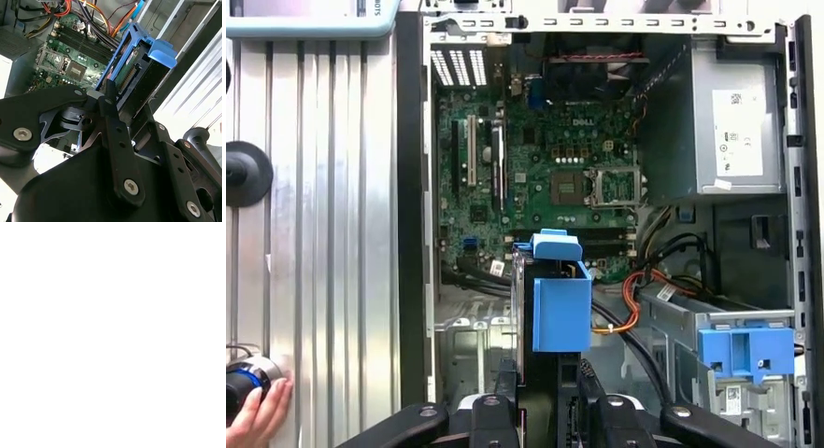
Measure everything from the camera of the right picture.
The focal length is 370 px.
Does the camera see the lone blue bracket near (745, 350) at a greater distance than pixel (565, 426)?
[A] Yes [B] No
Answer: A
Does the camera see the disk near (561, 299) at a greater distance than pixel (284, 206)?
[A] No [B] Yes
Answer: A
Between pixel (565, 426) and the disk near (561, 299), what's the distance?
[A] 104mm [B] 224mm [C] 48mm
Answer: C
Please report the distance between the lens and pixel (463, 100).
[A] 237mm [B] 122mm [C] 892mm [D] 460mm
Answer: D
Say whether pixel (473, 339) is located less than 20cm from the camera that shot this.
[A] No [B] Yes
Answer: A
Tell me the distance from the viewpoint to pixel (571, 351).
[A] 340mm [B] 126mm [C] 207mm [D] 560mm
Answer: B
